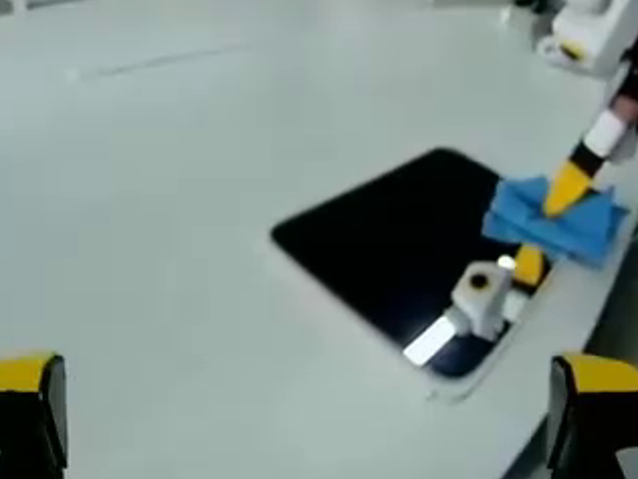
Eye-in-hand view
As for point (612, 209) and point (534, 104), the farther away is point (534, 104).
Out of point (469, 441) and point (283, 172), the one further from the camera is point (283, 172).
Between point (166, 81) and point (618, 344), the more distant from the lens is point (166, 81).
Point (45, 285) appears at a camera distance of 22.7cm.
